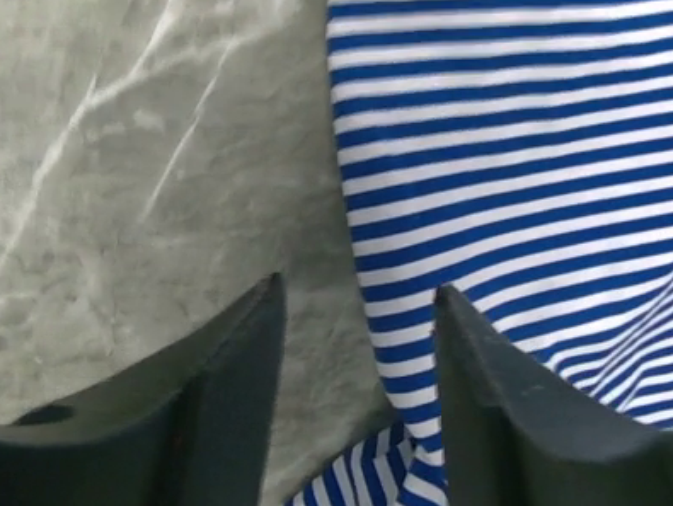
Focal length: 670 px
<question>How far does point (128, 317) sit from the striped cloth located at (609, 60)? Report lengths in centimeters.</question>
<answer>Approx. 18.7 cm.</answer>
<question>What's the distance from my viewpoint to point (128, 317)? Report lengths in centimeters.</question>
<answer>Approx. 21.5 cm.</answer>
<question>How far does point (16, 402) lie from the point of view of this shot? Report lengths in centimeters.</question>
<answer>Approx. 21.2 cm.</answer>
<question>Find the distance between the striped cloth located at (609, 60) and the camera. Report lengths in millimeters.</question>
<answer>Approx. 232 mm.</answer>
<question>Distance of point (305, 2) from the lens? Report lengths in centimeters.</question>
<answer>Approx. 20.2 cm.</answer>
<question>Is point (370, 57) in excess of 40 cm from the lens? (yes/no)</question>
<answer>No.</answer>
